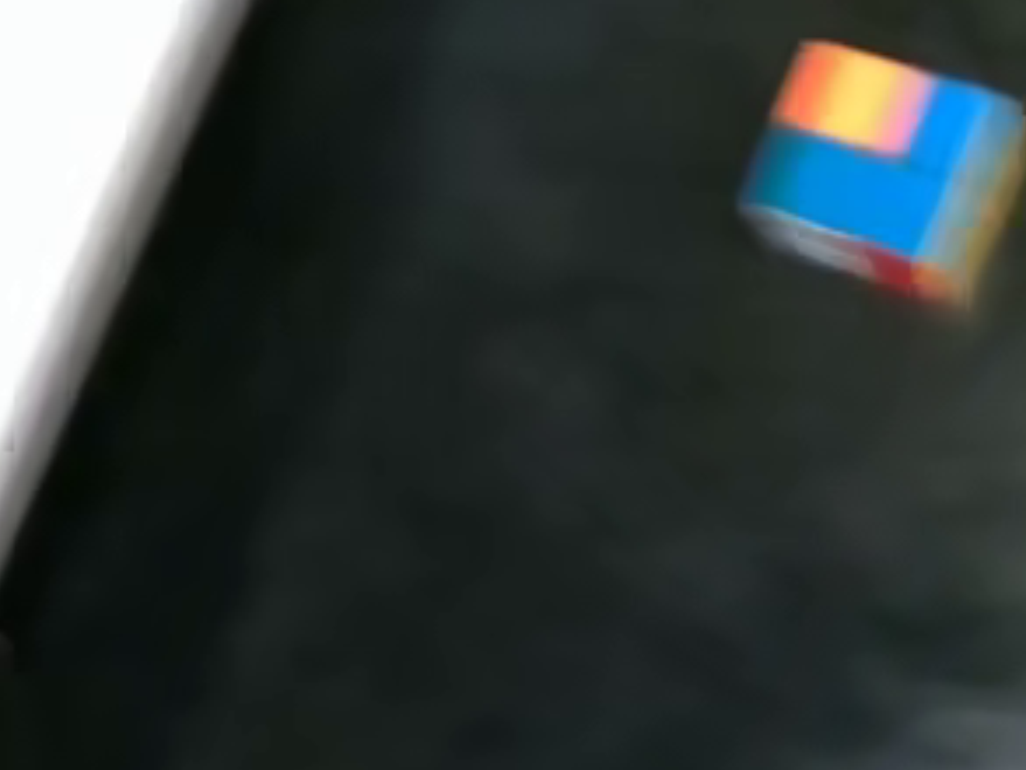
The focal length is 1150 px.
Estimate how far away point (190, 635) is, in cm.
40.9
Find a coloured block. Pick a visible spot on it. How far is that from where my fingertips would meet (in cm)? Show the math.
Where the fingertips would meet: pixel (572, 661), depth ≈ 9.9 cm
Coloured block: pixel (887, 166), depth ≈ 31.1 cm
Forward = object depth − fingertip depth = 31.1 − 9.9 = 21.2 cm
Right of the fingertips ≈ 8.6 cm
Down from the fingertips ≈ -6.9 cm
Distance = √(forward² + right² + down²) = √(21.2² + 8.6² + (-6.9)²) = 23.9 cm
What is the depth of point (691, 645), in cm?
34.6
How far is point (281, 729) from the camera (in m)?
0.39
